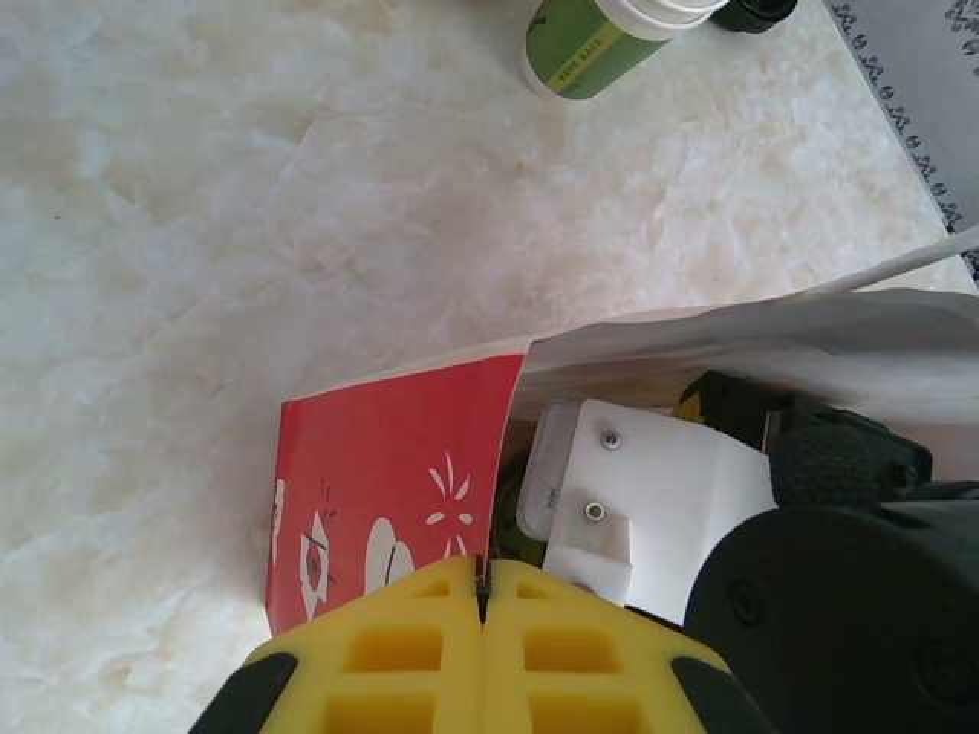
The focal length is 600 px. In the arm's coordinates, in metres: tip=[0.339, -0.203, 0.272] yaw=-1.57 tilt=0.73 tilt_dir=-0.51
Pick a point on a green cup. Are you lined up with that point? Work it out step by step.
Green cup: at (583, 45)
Going straight down, the gripper lands at: (292, 504)
Error right in the image ≈ 0.141 m
Error up in the image ≈ 0.268 m
Image right, in the arm's axes = (cos(yaw), sin(yaw)) = (cos(-1.57), sin(-1.57)) = (0.001, -1.000)
Image up, in the arm's axes = (-sin(yaw), cos(yaw)) = (1.000, 0.001)
Move = error right × image right + error up × image up = 0.141 × (0.001, -1.000) + 0.268 × (1.000, 0.001) = (0.268, -0.141) m
Target = tip + move = (0.339, -0.203) + (0.268, -0.141) = (0.607, -0.344) m
Distance to move = √(0.268² + (-0.141)²) = 0.303 m
Lined up (within 0.02 m)? 0.303 ≥ 0.02, so no
